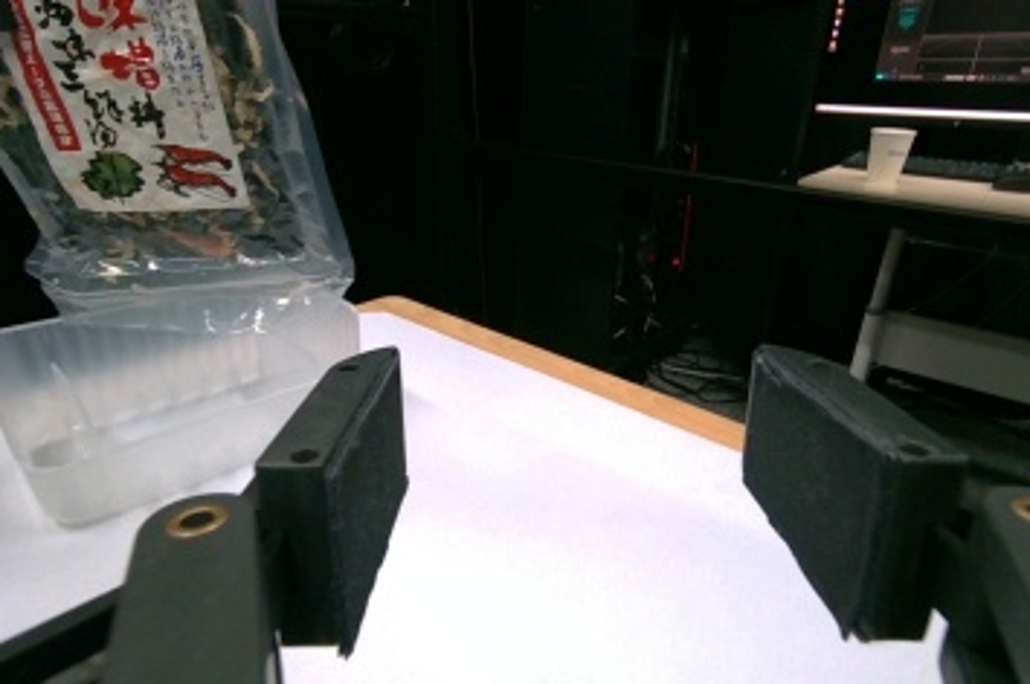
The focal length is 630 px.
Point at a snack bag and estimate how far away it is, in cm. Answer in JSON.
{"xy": [134, 97], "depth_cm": 32.5}
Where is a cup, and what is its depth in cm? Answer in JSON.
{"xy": [892, 140], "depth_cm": 117.8}
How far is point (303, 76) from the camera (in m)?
1.371
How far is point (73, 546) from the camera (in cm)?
36.9
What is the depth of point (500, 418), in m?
0.519
